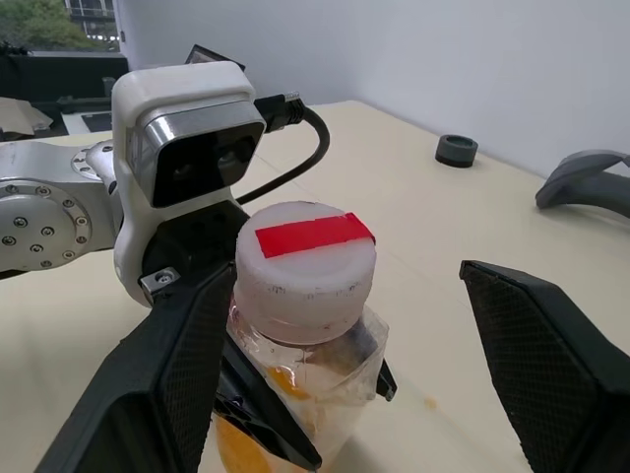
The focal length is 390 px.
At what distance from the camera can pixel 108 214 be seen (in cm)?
19.2

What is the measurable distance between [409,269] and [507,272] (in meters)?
0.295

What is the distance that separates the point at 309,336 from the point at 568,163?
0.500 meters

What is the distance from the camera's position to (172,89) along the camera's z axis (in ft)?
0.381

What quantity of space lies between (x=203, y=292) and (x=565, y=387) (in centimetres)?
6.7

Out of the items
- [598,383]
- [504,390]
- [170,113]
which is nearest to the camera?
[598,383]

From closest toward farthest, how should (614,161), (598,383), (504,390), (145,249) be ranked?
(598,383), (504,390), (145,249), (614,161)

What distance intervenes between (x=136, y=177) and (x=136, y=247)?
0.130 ft

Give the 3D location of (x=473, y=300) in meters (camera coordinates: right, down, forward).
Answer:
(0.041, 0.016, 0.097)

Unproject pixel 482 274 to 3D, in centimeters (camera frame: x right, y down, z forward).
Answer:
(4.1, 0.9, 9.2)

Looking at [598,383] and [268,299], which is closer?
[598,383]

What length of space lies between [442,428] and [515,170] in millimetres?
495

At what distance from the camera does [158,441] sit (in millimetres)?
61

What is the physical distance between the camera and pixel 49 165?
17.9 cm

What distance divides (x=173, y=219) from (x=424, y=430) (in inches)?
7.83

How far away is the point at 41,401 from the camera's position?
0.233 metres

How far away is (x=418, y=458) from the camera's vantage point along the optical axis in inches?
8.88

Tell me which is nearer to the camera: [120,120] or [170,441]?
[170,441]

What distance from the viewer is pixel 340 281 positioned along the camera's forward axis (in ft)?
0.324

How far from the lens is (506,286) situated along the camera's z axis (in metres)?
0.082

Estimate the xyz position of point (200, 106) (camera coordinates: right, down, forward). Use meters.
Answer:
(-0.034, -0.040, 0.119)

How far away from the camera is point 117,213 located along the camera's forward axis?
0.609ft

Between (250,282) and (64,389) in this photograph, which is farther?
(64,389)
